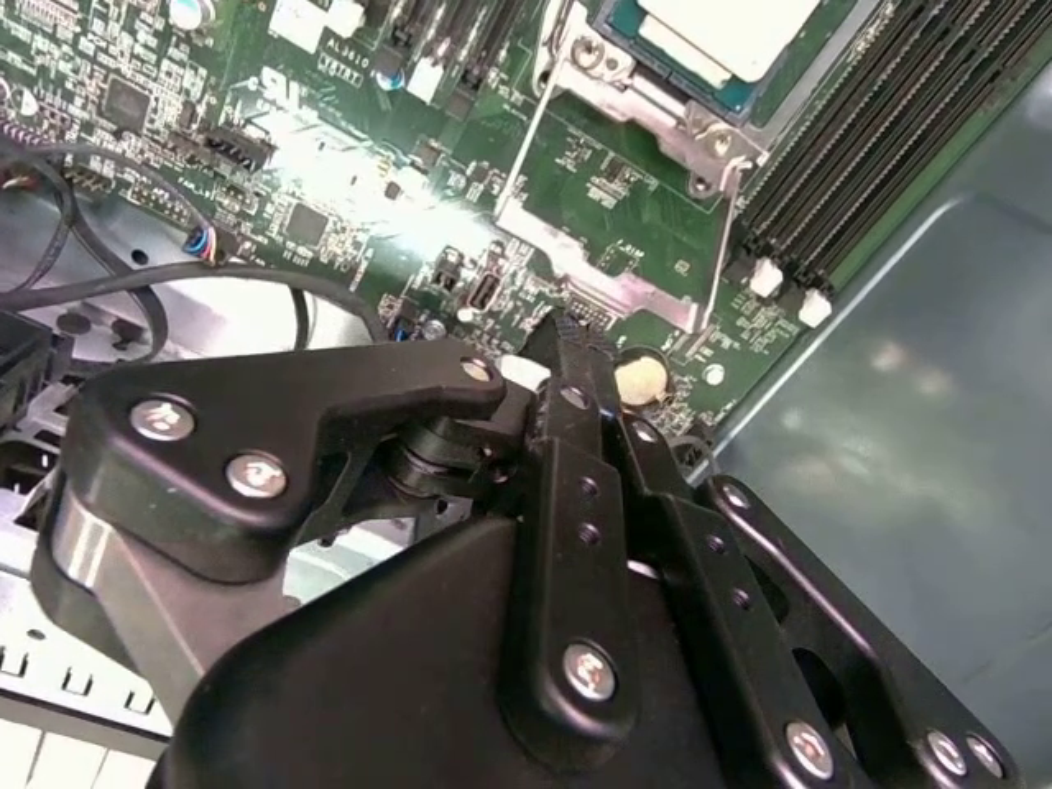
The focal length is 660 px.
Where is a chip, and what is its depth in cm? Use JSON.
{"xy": [125, 106], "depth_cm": 18.7}
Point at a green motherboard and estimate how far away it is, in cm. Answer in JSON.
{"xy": [367, 184], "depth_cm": 19.9}
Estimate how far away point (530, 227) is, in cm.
20.7
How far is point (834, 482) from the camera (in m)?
0.252
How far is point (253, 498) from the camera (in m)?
0.066
